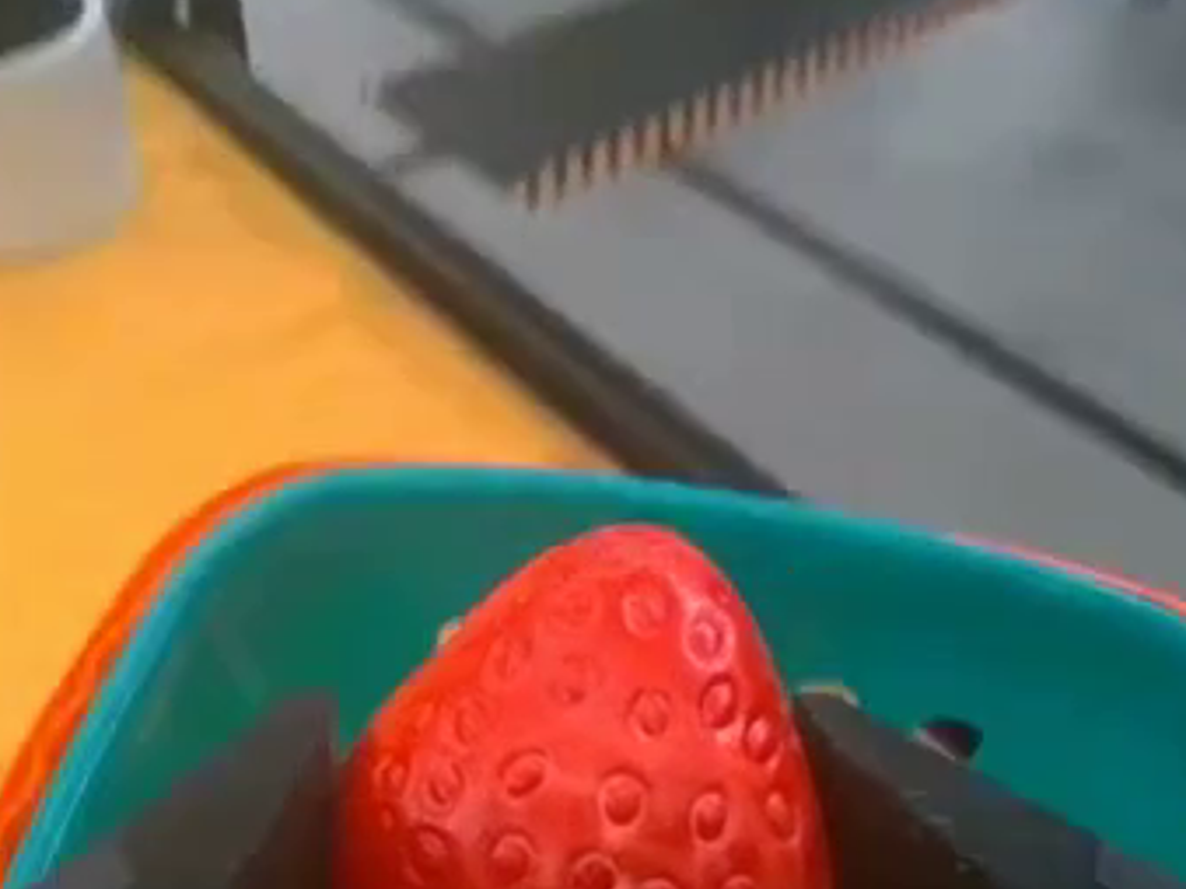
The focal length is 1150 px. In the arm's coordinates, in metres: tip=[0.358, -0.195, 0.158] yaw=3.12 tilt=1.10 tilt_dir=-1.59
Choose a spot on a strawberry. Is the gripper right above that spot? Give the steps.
Strawberry: pixel (589, 810)
Spot straight below the gripper: (554, 781)
Gap right in the image ≈ 0.001 m
Gap up in the image ≈ -0.013 m
Image right, in the arm's axes = (cos(yaw), sin(yaw)) = (cos(3.12), sin(3.12)) = (-1.000, 0.022)
Image up, in the arm's axes = (-sin(yaw), cos(yaw)) = (-0.022, -1.000)
Move = gap right × image right + gap up × image up = 0.001 × (-1.000, 0.022) + (-0.013) × (-0.022, -1.000) = (-0.001, 0.013) m
Goal = tip + move = (0.358, -0.195) + (-0.001, 0.013) = (0.357, -0.182) m
Length of the move = √((-0.001)² + 0.013²) = 0.013 m
Lined up (within 0.02 m)? 0.013 < 0.02, so yes
